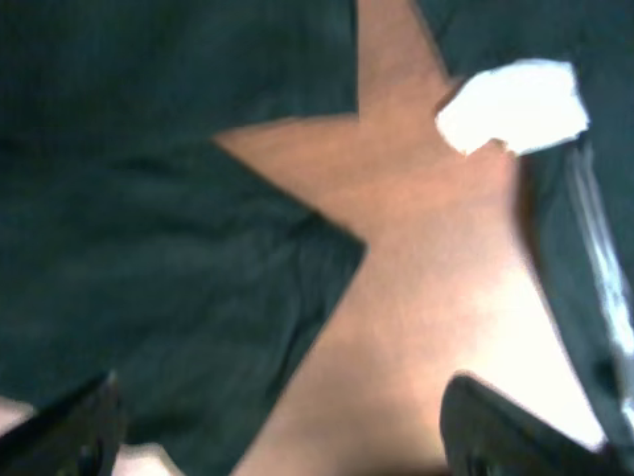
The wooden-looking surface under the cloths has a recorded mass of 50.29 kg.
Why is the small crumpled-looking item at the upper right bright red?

It isn't red; the small item at the upper right is white.

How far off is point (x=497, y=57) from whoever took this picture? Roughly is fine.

13 inches.

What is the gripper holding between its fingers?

Nothing that can be seen

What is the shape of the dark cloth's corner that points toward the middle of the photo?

A pointed, roughly triangular corner

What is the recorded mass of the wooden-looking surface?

50.29 kg

